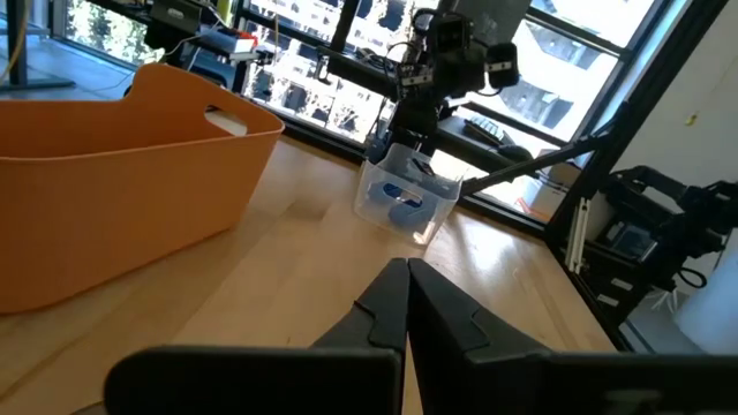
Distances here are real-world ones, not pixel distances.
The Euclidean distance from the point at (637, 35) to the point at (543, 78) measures 79.1 cm.
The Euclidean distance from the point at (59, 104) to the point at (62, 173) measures 21.3 cm.
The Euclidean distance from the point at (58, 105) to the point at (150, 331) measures 24.9 cm.
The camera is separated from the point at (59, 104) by 35.6 cm.
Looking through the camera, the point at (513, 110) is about 352.1 cm away.
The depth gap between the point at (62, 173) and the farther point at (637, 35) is 293.8 cm.
